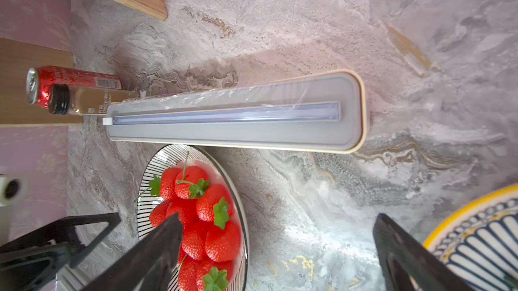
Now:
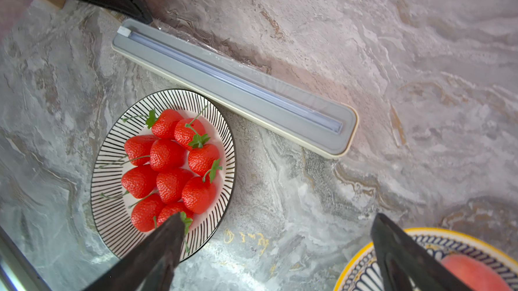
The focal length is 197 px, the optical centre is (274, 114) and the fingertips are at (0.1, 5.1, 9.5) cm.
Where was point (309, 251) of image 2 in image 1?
[362, 260]
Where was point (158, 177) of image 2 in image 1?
[182, 239]
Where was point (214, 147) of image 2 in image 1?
[215, 188]
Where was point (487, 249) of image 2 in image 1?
out of view
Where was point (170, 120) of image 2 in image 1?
[169, 180]
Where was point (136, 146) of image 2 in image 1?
[157, 218]
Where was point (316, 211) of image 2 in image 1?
[350, 208]
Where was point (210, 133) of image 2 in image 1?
[210, 172]
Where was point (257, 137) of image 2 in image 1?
[254, 153]
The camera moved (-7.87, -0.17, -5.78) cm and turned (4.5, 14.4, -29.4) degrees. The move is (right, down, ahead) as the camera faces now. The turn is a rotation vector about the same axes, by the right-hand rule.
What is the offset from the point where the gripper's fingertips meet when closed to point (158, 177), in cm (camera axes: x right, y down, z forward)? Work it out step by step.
Match in image 1: (182, 239)
Lens distortion: small
With the camera's turn undone = (182, 239) rotated by (-4.5, -14.4, 29.4) degrees = (33, 198)
Disparity in x = 33 - 158 = -125 px
Pixels from centre = 33 - 274 = -241 px
Depth = (focal length · move right - pixels from centre · move ahead) / disparity = (197 · (-7.87) - (-241) · (-5.78)) / (-125) = (-1550.39 - 1392.98) / (-125) = -2943.37 / (-125) = 23.5 cm
Right of the camera ≈ -14.0 cm
Down from the camera ≈ 7.1 cm
From the fingertips = (right, down, depth) - fingertips = (-14.0, 7.1, 23.5) - (0.1, 5.1, 9.5) = (-14.1, 2.0, 14.0) cm
Would the fingertips close on that exact spot? no
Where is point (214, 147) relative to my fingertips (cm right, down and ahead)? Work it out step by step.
Match in image 1: (215, 188)
Lens distortion: small
With the camera's turn undone = (215, 188) rotated by (-4.5, -14.4, 29.4) degrees = (115, 158)
Disparity in x = 115 - 214 = -99 px
Pixels from centre = 115 - 274 = -159 px
Depth = (focal length · move right - pixels from centre · move ahead) / disparity = (197 · (-7.87) - (-159) · (-5.78)) / (-99) = (-1550.39 - 919.02) / (-99) = -2469.41 / (-99) = 24.9 cm
Right of the camera ≈ -7.6 cm
Down from the camera ≈ 4.0 cm
From the fingertips = (right, down, depth) - fingertips = (-7.6, 4.0, 24.9) - (0.1, 5.1, 9.5) = (-7.7, -1.1, 15.4) cm
Would the fingertips close on that exact spot? no
